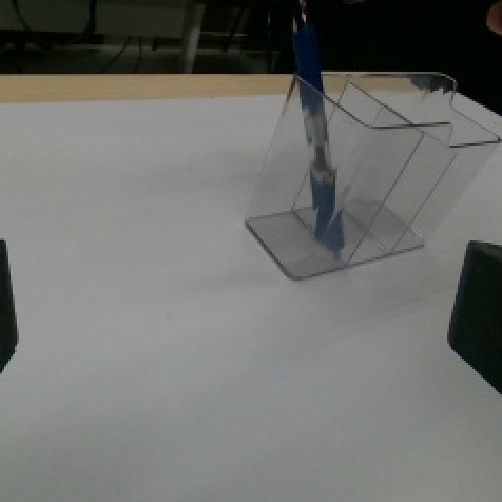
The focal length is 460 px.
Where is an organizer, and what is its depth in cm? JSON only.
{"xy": [408, 152], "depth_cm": 23.0}
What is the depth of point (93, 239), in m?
0.263
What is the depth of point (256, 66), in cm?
221.9
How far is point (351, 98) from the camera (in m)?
0.257
